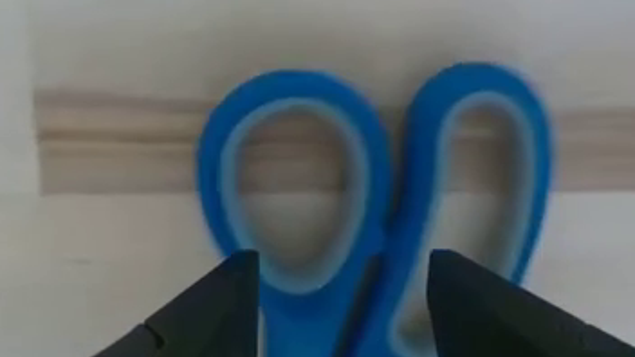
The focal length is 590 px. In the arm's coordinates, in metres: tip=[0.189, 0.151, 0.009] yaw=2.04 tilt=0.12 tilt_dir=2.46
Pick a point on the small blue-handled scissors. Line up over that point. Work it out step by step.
Small blue-handled scissors: at (372, 231)
Where the gripper would land: (327, 224)
Error right in the picture ≈ 0.009 m
Error up in the picture ≈ 0.000 m
Picture right, in the arm's axes = (cos(yaw), sin(yaw)) = (cos(2.04), sin(2.04)) = (-0.452, 0.892)
Picture up, in the arm's axes = (-sin(yaw), cos(yaw)) = (-0.892, -0.452)
Move = error right × picture right + error up × picture up = 0.009 × (-0.452, 0.892) + 0.000 × (-0.892, -0.452) = (-0.004, 0.008) m
Goal = tip + move = (0.189, 0.151) + (-0.004, 0.008) = (0.185, 0.159) m
Distance to move = √((-0.004)² + 0.008²) = 0.009 m
Already lined up (within 0.02 m)? 0.009 < 0.02, so yes
